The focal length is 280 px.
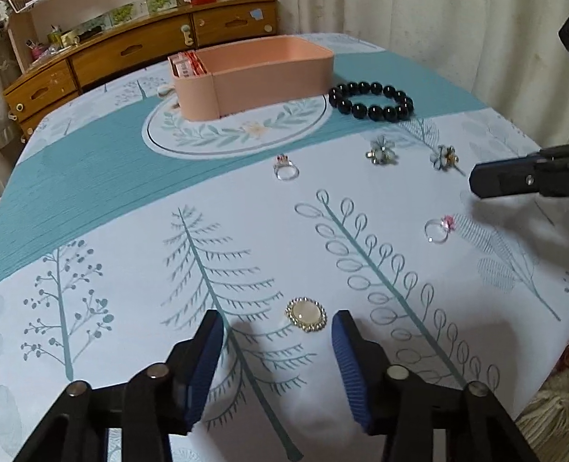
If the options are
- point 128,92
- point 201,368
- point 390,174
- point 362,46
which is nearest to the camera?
point 201,368

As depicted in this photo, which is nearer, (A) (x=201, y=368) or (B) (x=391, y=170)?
(A) (x=201, y=368)

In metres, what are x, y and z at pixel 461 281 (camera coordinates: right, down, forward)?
(0.105, 0.028, 0.143)

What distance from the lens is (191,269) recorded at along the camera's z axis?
15.4 cm

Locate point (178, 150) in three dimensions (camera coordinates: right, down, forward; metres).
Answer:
(-0.092, -0.072, 0.230)

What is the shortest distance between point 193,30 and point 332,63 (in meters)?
0.922

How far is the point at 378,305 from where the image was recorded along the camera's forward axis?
13.7 cm

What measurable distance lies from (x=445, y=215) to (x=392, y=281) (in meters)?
0.073

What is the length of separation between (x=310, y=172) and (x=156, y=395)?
17.4 centimetres

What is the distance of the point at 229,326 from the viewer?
13.3cm

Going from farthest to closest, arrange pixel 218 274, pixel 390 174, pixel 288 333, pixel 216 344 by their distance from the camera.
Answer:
pixel 390 174 → pixel 218 274 → pixel 288 333 → pixel 216 344

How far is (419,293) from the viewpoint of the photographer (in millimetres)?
140

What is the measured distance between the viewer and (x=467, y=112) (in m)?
0.283

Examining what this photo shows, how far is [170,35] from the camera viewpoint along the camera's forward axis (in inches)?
32.51

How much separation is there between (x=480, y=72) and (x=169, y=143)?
0.511 m

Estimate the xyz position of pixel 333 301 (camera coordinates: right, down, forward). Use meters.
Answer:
(0.025, 0.036, 0.140)

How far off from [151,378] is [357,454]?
93 millimetres

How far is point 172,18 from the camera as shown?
30.70 inches

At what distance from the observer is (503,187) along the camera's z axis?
121mm

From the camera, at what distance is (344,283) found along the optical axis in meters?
0.146

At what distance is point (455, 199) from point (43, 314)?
30.5cm

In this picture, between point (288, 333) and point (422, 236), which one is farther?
point (422, 236)
